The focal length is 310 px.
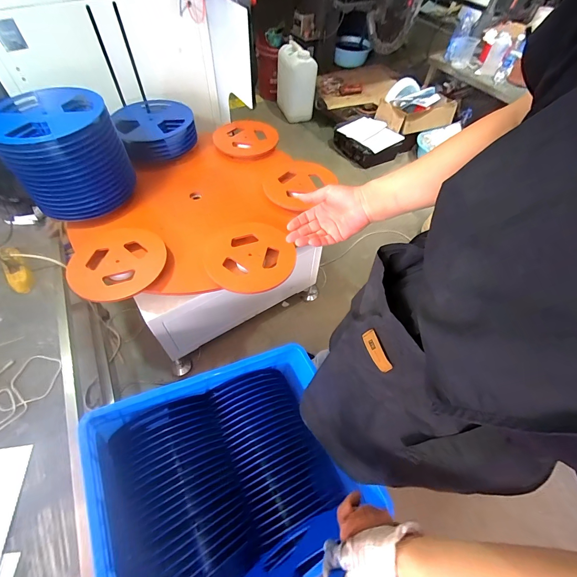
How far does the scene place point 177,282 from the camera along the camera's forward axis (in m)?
0.905

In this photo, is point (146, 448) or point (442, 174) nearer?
point (442, 174)

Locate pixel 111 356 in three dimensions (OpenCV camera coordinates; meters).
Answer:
(-0.755, 0.290, 1.275)

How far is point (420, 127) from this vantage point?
82.99 inches

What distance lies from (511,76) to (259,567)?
8.774 feet

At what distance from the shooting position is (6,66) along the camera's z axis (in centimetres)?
106.3

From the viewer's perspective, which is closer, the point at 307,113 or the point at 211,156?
the point at 211,156

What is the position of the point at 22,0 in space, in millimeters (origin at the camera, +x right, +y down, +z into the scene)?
(-830, -895, 961)

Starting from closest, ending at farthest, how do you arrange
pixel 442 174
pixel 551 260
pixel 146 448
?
pixel 551 260 < pixel 442 174 < pixel 146 448

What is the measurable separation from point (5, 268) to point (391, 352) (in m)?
1.112

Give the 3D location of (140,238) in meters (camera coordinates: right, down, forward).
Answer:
(-0.460, -0.154, 0.947)

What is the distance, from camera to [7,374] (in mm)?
762

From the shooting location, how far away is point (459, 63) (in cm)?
209.6

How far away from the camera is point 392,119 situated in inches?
86.27

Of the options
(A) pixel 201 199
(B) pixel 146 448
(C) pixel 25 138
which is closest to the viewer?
(B) pixel 146 448

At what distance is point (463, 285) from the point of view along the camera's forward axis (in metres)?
0.248

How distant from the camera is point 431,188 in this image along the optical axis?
425mm

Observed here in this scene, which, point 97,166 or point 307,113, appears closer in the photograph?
point 97,166

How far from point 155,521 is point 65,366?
448 millimetres

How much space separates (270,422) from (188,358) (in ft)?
1.835

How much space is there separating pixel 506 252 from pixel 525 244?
13mm

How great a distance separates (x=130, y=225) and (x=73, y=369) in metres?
0.444

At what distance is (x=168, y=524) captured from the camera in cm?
63.6
